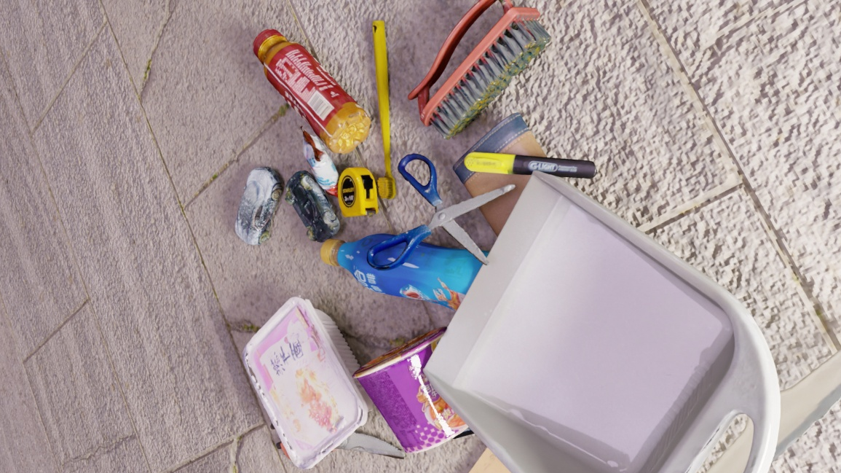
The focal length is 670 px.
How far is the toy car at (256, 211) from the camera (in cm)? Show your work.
Edges: (271, 167), (246, 243)
Actual size ≈ 10.2 cm
Size in the image = √((271 - 246)² + (243 - 167)²) = 80 px
Depth = focal length · actual size / size in the image = 670 · 10.2 / 80 = 85.4 cm
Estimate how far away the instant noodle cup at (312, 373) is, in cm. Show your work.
Edges: (274, 313), (339, 445)
Actual size ≈ 17.6 cm
Size in the image = √((339 - 274)² + (445 - 313)²) = 147 px
Depth = focal length · actual size / size in the image = 670 · 17.6 / 147 = 80.2 cm
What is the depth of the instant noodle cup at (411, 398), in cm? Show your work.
Edges: (397, 347), (442, 444)
Actual size ≈ 10.9 cm
Size in the image = √((442 - 397)² + (444 - 347)²) = 107 px
Depth = focal length · actual size / size in the image = 670 · 10.9 / 107 = 68.3 cm
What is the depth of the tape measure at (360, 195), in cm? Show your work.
Edges: (358, 167), (358, 216)
Actual size ≈ 5.5 cm
Size in the image = 216 - 167 = 49 px
Depth = focal length · actual size / size in the image = 670 · 5.5 / 49 = 75.2 cm
